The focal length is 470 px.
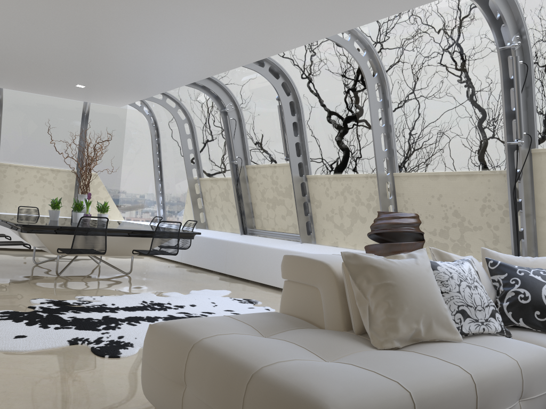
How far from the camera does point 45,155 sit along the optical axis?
971 centimetres

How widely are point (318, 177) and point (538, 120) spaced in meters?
3.00

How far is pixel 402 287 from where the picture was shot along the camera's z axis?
2.47 m

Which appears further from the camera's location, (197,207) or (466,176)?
(197,207)

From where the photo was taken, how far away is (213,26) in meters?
4.65

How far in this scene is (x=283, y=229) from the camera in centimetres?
767

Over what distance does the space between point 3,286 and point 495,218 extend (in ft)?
18.4

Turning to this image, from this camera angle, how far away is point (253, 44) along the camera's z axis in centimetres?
505

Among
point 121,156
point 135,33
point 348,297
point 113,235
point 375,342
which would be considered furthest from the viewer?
point 121,156

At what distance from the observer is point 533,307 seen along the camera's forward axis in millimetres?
2967

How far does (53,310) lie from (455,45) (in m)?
4.79

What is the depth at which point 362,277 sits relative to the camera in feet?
8.36

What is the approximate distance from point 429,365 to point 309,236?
502cm

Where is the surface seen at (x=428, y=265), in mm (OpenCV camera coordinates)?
(880, 346, 2678)

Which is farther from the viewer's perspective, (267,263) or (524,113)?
(267,263)

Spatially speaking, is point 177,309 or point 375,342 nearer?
point 375,342

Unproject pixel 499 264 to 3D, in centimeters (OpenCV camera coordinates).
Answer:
(156, 42, 326)

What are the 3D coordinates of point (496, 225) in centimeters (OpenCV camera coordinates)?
(233, 21, 493)

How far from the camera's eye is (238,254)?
7769 mm

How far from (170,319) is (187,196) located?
5501 millimetres

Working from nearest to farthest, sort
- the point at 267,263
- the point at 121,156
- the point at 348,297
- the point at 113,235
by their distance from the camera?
the point at 348,297
the point at 113,235
the point at 267,263
the point at 121,156

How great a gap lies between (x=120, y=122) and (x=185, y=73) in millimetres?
4276

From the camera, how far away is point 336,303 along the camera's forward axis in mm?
2710
